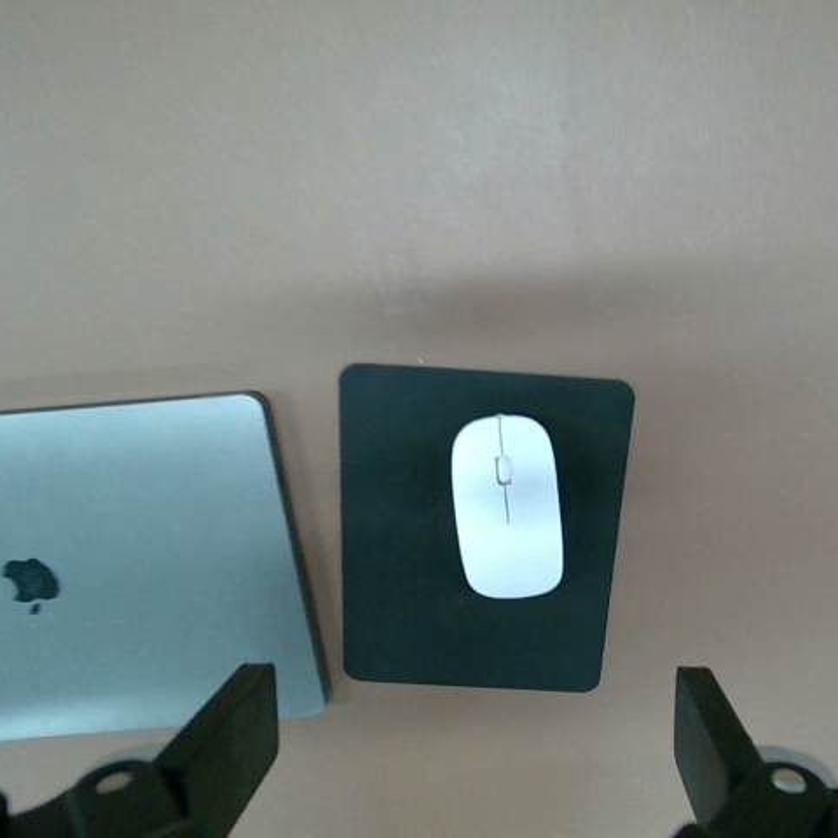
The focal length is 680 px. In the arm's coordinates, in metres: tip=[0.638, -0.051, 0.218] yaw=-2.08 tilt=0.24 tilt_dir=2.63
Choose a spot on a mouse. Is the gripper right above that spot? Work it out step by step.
Mouse: pixel (501, 463)
Spot straight below the gripper: (501, 408)
Offset right in the picture ~ 0.000 m
Offset up in the picture ~ -0.025 m
Picture right, in the arm's axes = (cos(yaw), sin(yaw)) = (cos(-2.08), sin(-2.08)) = (-0.487, -0.873)
Picture up, in the arm's axes = (-sin(yaw), cos(yaw)) = (0.873, -0.487)
Move = offset right * picture right + offset up * picture up = 0.000 * (-0.487, -0.873) + (-0.025) * (0.873, -0.487) = (-0.022, 0.012) m
Target = tip + move = (0.638, -0.051) + (-0.022, 0.012) = (0.616, -0.039) m
Distance to move = sqrt((-0.022)**2 + 0.012**2) = 0.025 m
Lined up (within 0.02 m)? 0.025 >= 0.02, so no
